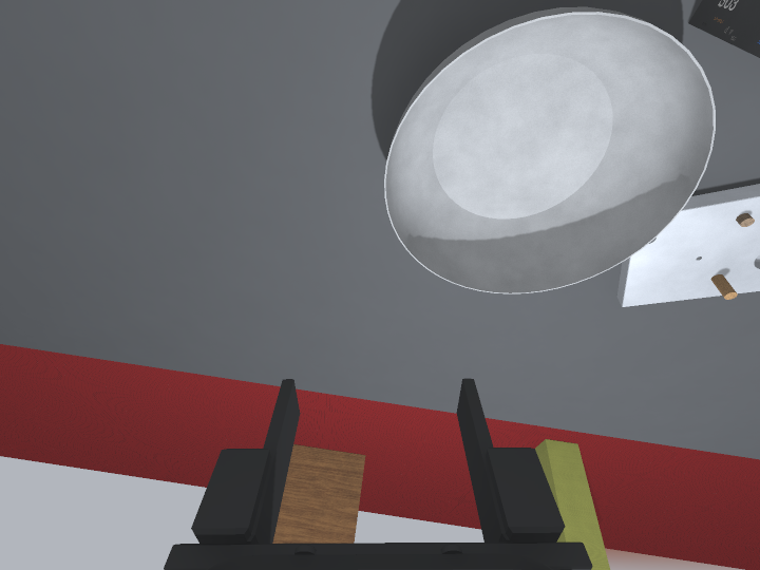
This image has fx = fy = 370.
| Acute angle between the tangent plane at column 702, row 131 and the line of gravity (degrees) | 4 |
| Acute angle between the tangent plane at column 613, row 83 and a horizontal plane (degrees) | 39 |
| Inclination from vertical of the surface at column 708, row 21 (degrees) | 0 |
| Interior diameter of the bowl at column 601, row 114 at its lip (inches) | 7.6 |
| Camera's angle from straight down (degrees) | 46 |
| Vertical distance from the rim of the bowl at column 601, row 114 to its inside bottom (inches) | 2.4 |
